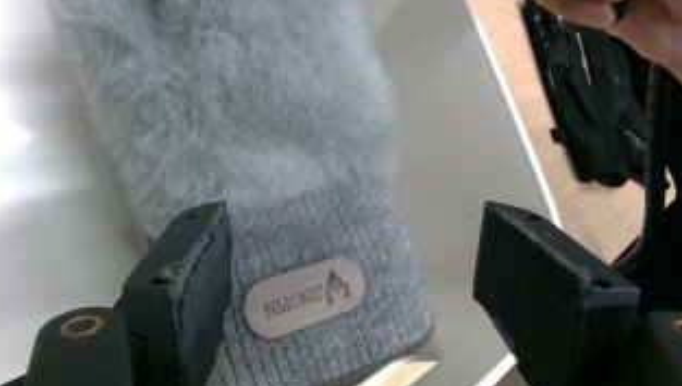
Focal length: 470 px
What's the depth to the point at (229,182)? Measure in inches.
6.0

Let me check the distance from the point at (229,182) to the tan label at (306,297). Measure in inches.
1.8

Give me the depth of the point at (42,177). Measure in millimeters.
161

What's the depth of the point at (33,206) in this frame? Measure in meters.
0.156

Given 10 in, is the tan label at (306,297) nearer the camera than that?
Yes.

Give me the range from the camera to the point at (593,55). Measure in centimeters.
55.3

